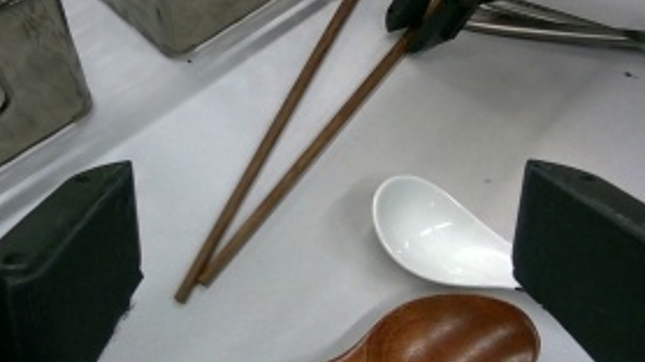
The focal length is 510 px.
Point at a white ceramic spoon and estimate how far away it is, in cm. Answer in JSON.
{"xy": [435, 233], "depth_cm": 21.1}
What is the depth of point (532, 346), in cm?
18.4
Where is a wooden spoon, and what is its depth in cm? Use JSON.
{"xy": [444, 351], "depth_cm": 18.4}
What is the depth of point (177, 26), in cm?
24.5
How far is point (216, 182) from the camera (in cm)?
22.9
